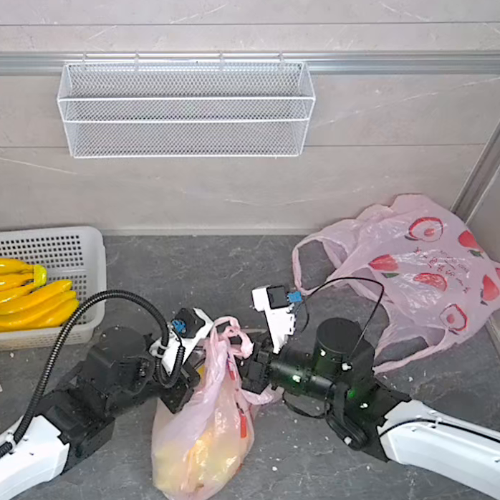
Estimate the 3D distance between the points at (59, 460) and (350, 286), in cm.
76.7
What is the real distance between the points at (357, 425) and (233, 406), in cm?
19.5
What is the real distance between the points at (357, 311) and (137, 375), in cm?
65.0
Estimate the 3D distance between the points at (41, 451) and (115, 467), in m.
0.358
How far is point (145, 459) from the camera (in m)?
0.891
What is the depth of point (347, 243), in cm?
113.8
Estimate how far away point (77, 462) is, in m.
0.603
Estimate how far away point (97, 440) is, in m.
0.604
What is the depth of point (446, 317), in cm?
100.7
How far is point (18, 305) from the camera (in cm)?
105.4
